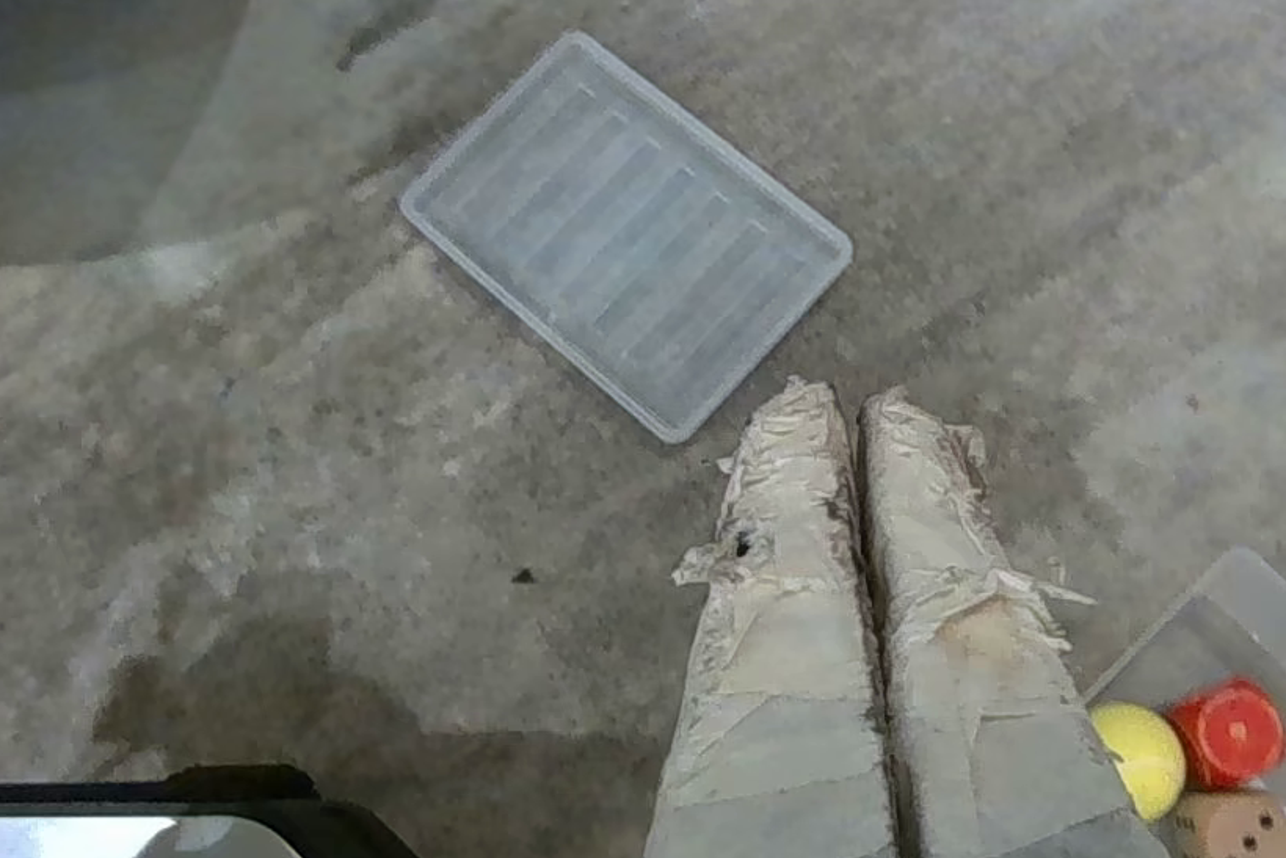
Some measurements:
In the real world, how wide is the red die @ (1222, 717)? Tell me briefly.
The width across the red die @ (1222, 717) works out to 6 cm.

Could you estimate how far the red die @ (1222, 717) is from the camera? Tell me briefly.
The depth of the red die @ (1222, 717) is 54 cm.

